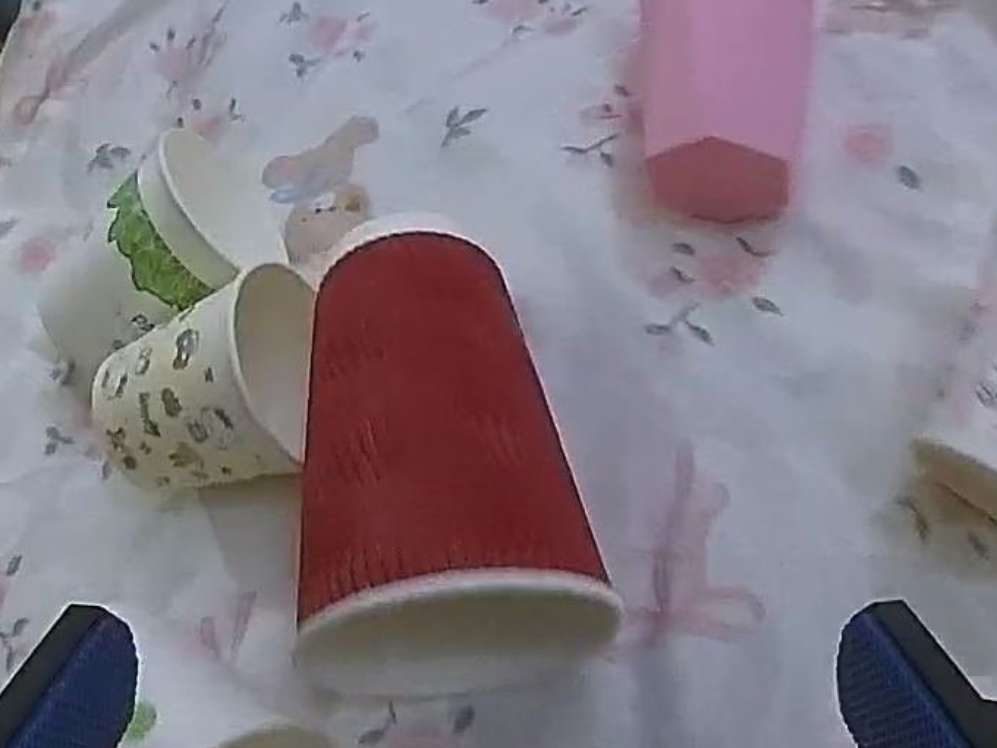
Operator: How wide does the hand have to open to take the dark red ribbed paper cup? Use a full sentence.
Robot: The width of the dark red ribbed paper cup is 7.0 cm.
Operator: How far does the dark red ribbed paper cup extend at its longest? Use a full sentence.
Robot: The span of the dark red ribbed paper cup along its longest direction is 13.8 cm.
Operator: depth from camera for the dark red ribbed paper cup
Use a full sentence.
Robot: In camera coordinates, the dark red ribbed paper cup has a depth of 19.7 cm.
